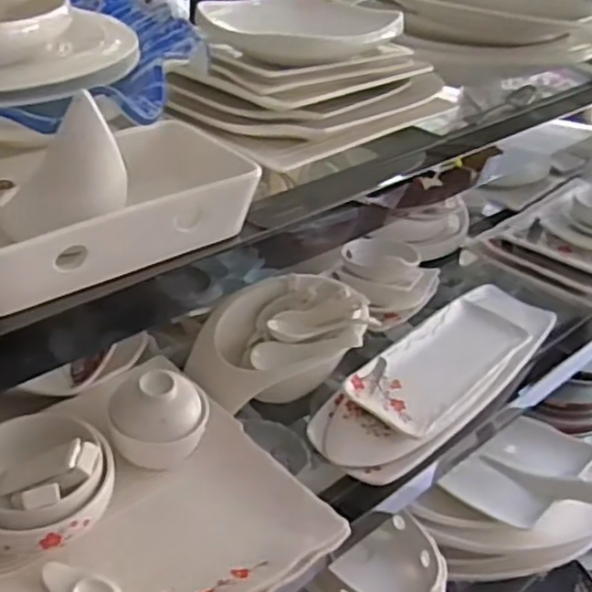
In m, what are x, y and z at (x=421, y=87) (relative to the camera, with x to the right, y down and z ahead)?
(0.141, -0.238, 0.810)

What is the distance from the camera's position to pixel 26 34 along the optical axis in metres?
0.529

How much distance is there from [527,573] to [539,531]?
0.097 meters

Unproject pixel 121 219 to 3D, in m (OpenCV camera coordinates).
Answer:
(-0.124, -0.054, 0.486)

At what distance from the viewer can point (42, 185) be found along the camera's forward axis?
0.455 metres

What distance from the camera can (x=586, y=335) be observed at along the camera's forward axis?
117.1cm

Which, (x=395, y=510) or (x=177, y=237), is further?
(x=395, y=510)

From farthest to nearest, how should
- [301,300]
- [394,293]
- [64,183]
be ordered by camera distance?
1. [394,293]
2. [301,300]
3. [64,183]

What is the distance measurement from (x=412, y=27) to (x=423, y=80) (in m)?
0.201

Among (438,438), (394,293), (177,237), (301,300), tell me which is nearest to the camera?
(177,237)

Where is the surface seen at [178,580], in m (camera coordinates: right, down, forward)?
(-0.112, 0.269, 0.652)

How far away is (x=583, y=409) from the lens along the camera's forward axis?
145.7cm

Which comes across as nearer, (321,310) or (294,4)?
(294,4)

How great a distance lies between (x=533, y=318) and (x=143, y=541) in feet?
2.368

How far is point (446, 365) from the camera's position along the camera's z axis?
3.089ft

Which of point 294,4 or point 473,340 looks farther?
point 473,340

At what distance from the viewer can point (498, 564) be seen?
1.117 metres

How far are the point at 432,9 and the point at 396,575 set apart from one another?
0.749m

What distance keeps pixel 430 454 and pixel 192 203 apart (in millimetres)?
471

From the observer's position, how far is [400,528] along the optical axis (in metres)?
0.995

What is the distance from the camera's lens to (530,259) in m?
1.247

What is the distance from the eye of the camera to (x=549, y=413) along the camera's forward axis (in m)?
1.434

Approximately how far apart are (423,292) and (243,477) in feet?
1.625
